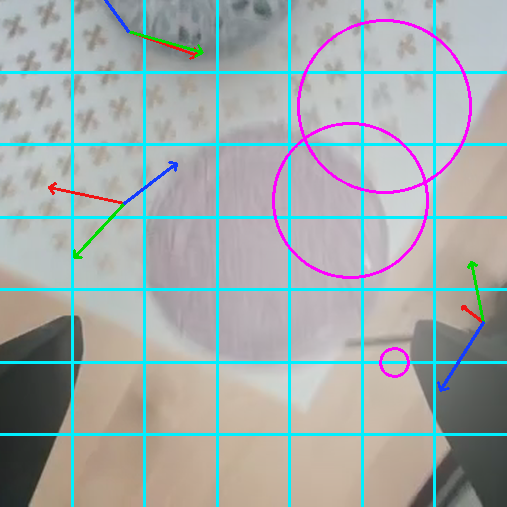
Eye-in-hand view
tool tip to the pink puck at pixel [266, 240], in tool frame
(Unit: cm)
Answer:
right: 0.7 cm, up: 1.9 cm and forward: 1.7 cm
